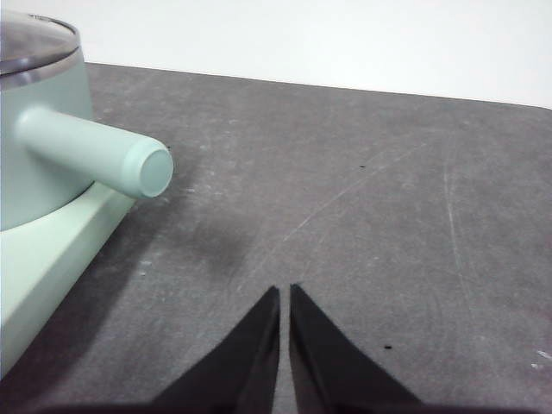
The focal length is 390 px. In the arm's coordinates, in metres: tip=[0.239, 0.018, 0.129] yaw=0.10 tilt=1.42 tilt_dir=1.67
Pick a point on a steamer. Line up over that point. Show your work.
Steamer: at (38, 147)
Spot straight below the gripper: below the picture
Gap right in the picture ≈ -0.132 m
Gap up in the picture ≈ 0.105 m
Picture right, in the arm's axes = (cos(yaw), sin(yaw)) = (cos(0.10), sin(0.10)) = (0.995, 0.100)
Picture up, in the arm's axes = (-sin(yaw), cos(yaw)) = (-0.100, 0.995)
Move = gap right × picture right + gap up × picture up = -0.132 × (0.995, 0.100) + 0.105 × (-0.100, 0.995) = (-0.142, 0.091) m
Target = tip + move = (0.239, 0.018) + (-0.142, 0.091) = (0.097, 0.109) m
Length of the move = √((-0.142)² + 0.091²) = 0.169 m
Lined up already (within 0.02 m)? 0.169 ≥ 0.02, so no
